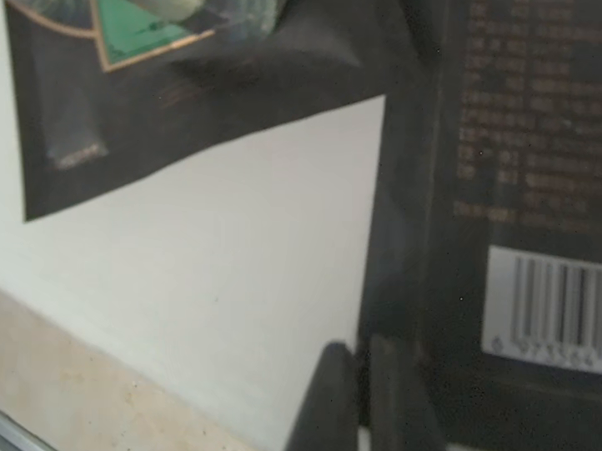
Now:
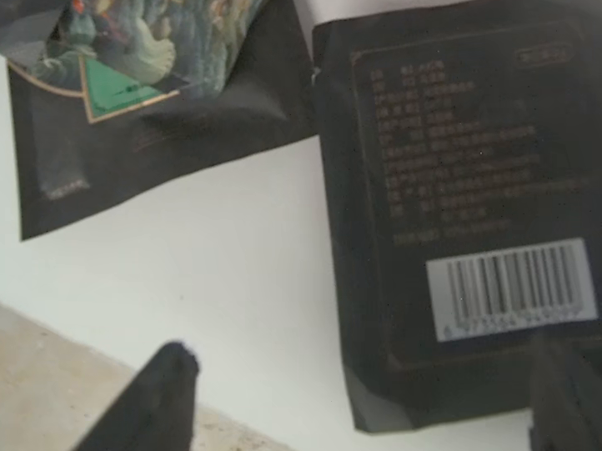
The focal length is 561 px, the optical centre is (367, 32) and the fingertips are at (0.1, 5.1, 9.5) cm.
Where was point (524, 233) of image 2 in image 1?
out of view
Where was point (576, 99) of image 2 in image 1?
out of view
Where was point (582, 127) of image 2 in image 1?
out of view
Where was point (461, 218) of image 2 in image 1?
[550, 207]
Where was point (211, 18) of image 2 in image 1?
out of view
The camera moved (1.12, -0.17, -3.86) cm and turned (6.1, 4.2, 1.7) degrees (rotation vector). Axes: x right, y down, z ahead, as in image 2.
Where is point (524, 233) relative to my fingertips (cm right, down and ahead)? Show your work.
Same point in image 1: out of view, so can't triangulate
Estimated depth ≈ 13.1 cm
Right of the camera ≈ 3.7 cm
Down from the camera ≈ 4.3 cm
Offset = (right, down, depth) - fingertips = (3.7, 4.3, 13.1) - (0.1, 5.1, 9.5) = (3.6, -0.8, 3.6) cm
Would closing now pinch that exact spot? no
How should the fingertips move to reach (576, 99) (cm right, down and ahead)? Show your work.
Same point in image 1: out of view, so can't triangulate
Estimated depth ≈ 13.8 cm
Right of the camera ≈ 5.1 cm
Down from the camera ≈ 1.5 cm
Offset = (right, down, depth) - fingertips = (5.1, 1.5, 13.8) - (0.1, 5.1, 9.5) = (5.0, -3.6, 4.3) cm
Would closing now pinch that exact spot? no
